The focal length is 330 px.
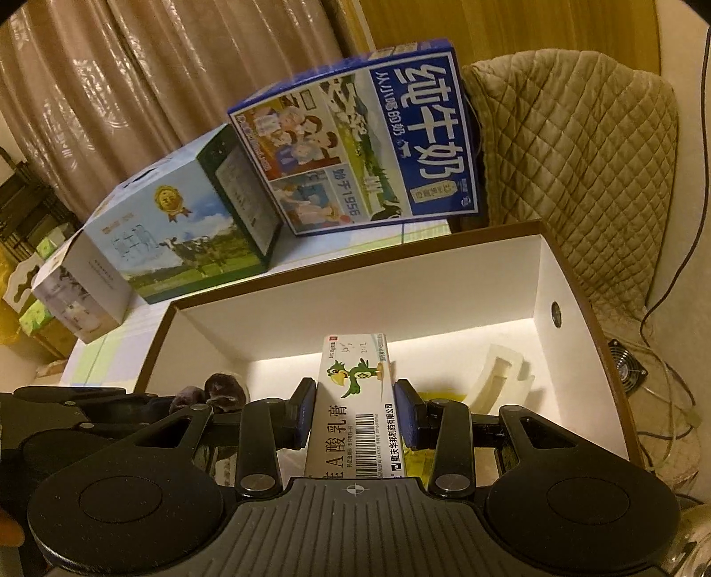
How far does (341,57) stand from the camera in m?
0.92

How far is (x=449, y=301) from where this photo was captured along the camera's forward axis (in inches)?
10.87

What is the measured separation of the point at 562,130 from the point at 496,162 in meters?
0.12

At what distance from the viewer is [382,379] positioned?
0.456 ft

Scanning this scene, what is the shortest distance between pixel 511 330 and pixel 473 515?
274 millimetres

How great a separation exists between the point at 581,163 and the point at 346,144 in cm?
34.6

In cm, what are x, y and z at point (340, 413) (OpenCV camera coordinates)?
(-0.6, 4.2, 12.8)

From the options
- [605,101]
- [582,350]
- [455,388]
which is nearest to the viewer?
[582,350]

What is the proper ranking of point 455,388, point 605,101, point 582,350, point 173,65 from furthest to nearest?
point 173,65 → point 605,101 → point 455,388 → point 582,350

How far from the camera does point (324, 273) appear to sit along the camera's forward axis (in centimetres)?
25.9

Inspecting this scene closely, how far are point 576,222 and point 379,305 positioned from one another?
1.322ft

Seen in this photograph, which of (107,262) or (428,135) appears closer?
(428,135)

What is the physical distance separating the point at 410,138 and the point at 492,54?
0.19m

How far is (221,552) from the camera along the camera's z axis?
0.125 ft

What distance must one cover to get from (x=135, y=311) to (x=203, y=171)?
35.7cm

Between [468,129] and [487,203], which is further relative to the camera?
[487,203]

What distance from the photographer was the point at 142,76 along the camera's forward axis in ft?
2.92

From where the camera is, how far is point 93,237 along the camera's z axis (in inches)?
16.19

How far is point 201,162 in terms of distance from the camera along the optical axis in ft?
1.12

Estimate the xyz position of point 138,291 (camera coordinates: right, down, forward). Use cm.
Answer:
(-39.2, -2.9, 51.2)

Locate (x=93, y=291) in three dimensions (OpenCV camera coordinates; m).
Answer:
(-0.483, -0.031, 0.475)

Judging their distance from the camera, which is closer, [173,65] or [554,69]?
[554,69]

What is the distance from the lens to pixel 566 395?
208 mm
